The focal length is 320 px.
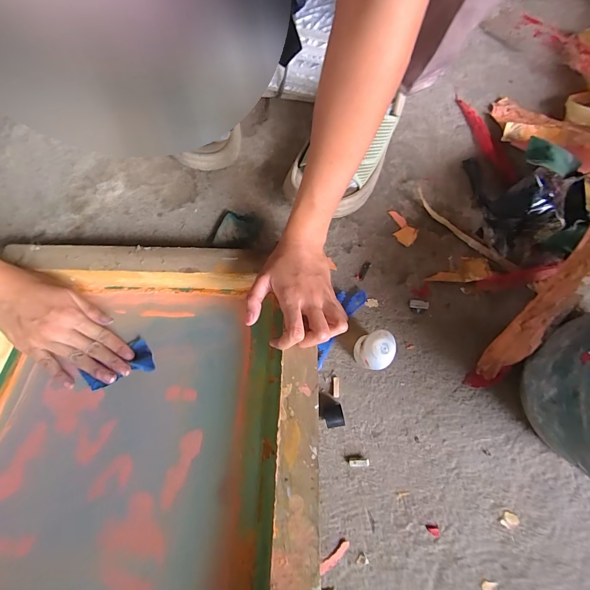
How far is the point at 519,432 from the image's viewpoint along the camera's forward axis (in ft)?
1.21

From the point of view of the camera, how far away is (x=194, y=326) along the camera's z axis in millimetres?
375

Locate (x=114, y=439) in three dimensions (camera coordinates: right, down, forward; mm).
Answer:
(-181, 145, 318)

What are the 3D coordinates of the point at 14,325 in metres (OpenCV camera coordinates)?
(-0.289, 0.031, 0.327)

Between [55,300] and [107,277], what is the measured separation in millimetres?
61

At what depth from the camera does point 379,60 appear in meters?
0.21

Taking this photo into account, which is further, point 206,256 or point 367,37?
point 206,256

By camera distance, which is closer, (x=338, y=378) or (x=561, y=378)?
(x=561, y=378)

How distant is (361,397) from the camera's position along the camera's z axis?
0.38 meters

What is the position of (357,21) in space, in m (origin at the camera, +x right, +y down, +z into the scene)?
(0.040, -0.176, 0.205)

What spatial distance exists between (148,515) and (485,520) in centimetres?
35.4

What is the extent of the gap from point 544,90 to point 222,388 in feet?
1.95

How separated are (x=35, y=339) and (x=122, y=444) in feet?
0.47

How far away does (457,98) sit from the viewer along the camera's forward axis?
45.1cm

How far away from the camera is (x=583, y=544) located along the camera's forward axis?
346 mm

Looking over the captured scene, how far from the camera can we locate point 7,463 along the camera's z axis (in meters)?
0.30

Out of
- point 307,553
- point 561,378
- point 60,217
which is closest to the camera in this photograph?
point 307,553

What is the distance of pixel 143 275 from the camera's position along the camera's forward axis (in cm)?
37.3

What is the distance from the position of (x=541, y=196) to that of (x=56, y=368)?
567 millimetres

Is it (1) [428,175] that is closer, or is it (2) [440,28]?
(2) [440,28]

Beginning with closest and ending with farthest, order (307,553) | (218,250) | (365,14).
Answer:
(365,14), (307,553), (218,250)

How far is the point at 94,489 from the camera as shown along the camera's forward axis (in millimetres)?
299

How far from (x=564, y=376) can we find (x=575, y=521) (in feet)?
0.64
